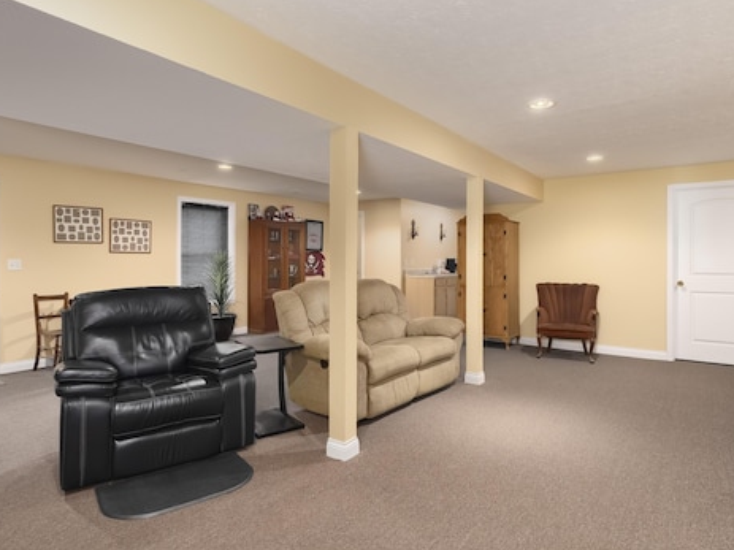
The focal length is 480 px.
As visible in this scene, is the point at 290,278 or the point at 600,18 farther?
the point at 290,278

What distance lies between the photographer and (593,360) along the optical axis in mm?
5743

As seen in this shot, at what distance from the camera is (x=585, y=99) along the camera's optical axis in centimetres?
329

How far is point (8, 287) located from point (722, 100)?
262 inches

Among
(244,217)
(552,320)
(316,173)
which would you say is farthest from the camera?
(244,217)

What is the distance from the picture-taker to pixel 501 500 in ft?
8.17

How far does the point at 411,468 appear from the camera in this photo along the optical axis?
285cm

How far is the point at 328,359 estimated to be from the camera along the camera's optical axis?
10.9 ft

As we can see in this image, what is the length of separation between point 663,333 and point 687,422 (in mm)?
2453

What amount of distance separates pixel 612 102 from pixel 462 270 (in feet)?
12.7

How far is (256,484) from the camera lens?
263cm

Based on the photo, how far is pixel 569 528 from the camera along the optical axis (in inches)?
88.3

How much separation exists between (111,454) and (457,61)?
2.88m

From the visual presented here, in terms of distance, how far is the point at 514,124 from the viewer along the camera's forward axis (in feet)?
12.8

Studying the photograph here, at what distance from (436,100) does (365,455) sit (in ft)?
7.93

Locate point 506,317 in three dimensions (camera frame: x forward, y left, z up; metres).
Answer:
(6.49, -1.88, -0.57)

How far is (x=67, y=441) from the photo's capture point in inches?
96.8

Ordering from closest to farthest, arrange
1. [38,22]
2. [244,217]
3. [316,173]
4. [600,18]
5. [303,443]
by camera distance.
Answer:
[38,22], [600,18], [303,443], [316,173], [244,217]

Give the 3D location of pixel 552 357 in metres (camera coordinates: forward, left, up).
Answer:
(5.94, -2.28, -1.00)

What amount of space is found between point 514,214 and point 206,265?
4584 millimetres

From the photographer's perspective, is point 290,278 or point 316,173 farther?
point 290,278

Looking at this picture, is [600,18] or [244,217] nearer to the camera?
[600,18]

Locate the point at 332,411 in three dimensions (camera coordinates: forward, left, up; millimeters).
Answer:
(3025, 222, -854)
